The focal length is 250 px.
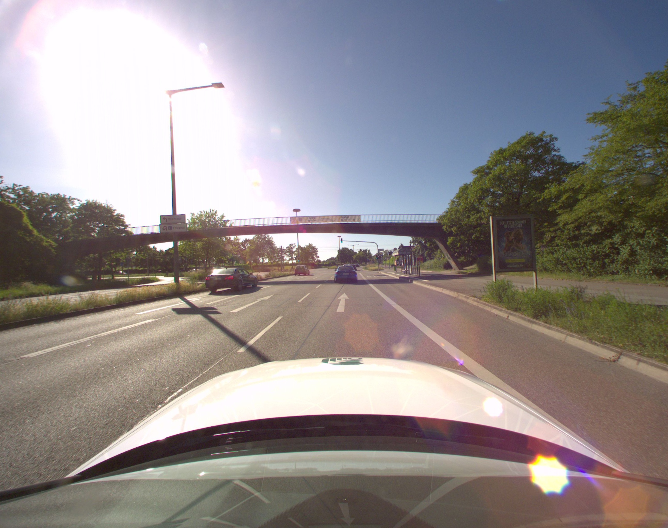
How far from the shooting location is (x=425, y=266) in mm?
40161

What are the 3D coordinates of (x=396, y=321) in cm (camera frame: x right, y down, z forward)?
(153, 156, 663)

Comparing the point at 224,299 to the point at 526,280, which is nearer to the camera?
the point at 224,299

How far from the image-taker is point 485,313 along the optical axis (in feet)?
24.1

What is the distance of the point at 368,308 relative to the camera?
882cm

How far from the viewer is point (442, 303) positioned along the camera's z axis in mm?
9307

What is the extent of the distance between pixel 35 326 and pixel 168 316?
3.31 m

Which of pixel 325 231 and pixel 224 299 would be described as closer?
pixel 224 299

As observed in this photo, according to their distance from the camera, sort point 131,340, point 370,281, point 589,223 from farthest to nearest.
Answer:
point 370,281 → point 589,223 → point 131,340

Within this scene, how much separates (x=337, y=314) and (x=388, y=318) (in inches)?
60.7

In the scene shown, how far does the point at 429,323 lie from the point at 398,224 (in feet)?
77.3

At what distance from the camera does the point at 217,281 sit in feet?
46.6

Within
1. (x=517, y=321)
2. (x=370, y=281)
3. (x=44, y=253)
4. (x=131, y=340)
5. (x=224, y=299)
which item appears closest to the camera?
(x=131, y=340)

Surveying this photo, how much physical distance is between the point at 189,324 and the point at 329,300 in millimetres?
5279

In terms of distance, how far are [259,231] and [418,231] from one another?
1882 centimetres

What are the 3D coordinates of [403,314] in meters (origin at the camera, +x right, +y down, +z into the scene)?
(1.95, 1.54, 7.49)

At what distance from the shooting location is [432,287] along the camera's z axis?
14329 millimetres

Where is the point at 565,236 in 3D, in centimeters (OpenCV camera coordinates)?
(1299, -149, 1433)

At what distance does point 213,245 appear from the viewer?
124ft

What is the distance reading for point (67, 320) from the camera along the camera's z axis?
8203 millimetres

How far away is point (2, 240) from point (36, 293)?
26.7ft

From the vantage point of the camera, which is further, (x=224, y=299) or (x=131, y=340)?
(x=224, y=299)

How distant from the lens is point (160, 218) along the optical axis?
1457 centimetres
